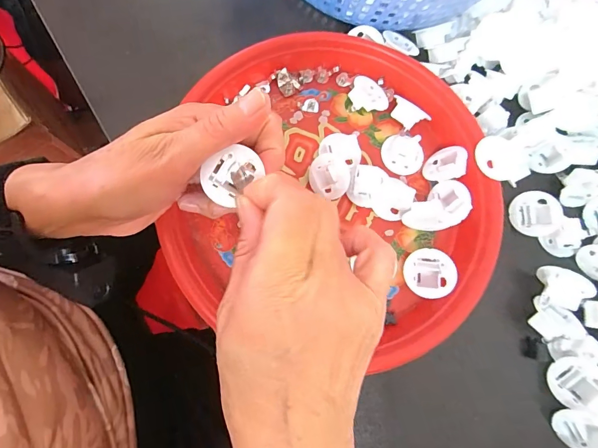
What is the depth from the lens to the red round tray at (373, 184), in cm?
28.0
